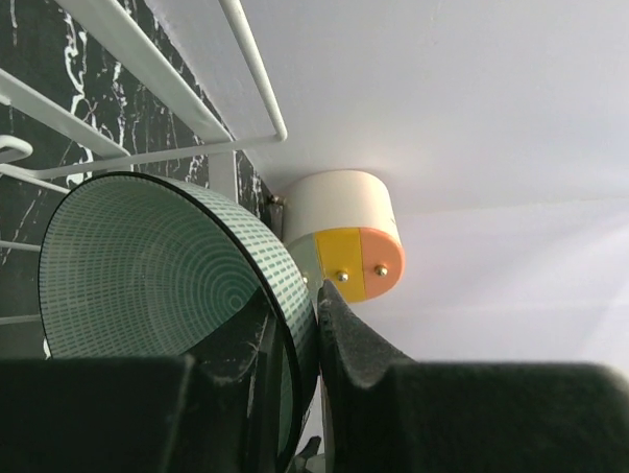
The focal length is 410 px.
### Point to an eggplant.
not in this picture

### depth of the bowl @ x=158, y=294
In inches, please. No need to be exact. Just the number.
7

